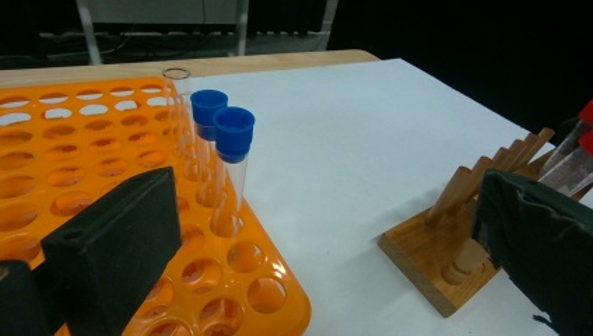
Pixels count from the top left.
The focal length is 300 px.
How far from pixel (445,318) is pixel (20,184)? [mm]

Going straight from pixel (20,184) to pixel (445,318) covers 269 millimetres.

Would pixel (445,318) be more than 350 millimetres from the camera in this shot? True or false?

false

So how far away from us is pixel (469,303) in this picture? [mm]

From the viewpoint of this photo, pixel (469,303) is 214 millimetres away.

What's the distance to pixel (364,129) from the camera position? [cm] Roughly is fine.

The estimated depth of pixel (364,129) from the camera is 37 centimetres.

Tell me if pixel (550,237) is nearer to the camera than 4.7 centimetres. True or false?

false

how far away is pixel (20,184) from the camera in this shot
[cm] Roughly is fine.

The range from the camera to pixel (20,184) is 16 centimetres.

